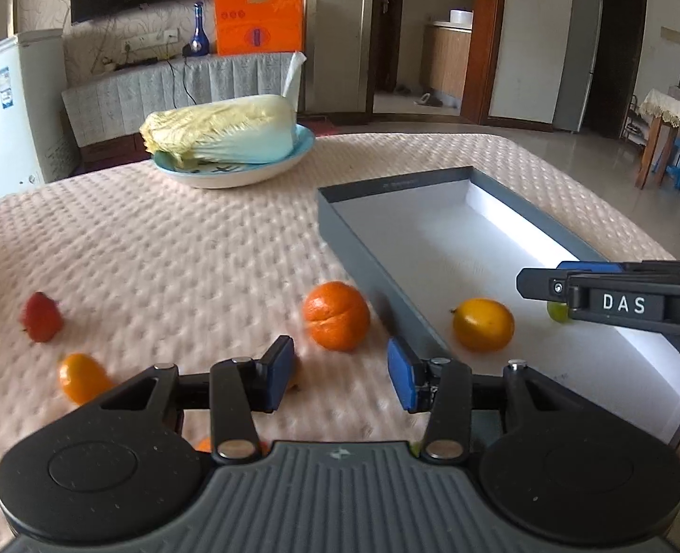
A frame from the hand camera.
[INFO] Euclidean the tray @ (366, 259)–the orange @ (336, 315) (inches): 1.9
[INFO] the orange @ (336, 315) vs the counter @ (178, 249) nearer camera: orange
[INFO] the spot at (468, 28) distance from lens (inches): 90.6
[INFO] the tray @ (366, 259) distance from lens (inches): 8.8
